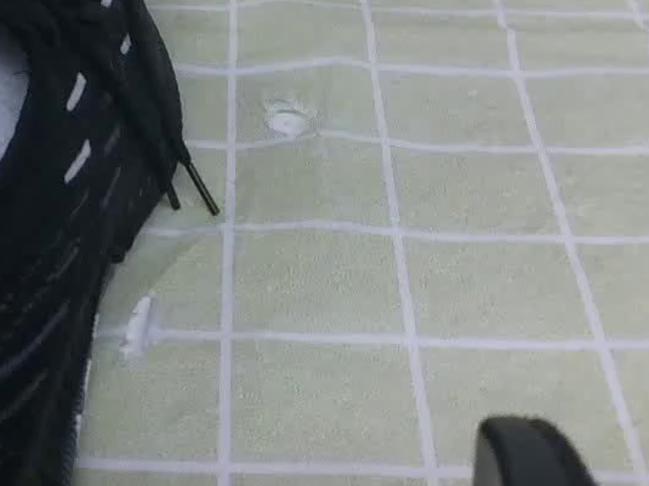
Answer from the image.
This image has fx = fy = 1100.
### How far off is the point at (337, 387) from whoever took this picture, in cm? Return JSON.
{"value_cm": 29.9}

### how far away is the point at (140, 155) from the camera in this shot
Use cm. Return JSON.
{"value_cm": 32.7}

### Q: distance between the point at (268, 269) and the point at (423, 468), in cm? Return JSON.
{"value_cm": 8.0}

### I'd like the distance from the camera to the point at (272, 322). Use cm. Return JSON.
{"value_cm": 31.4}

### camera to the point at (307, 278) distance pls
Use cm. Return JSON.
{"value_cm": 32.7}

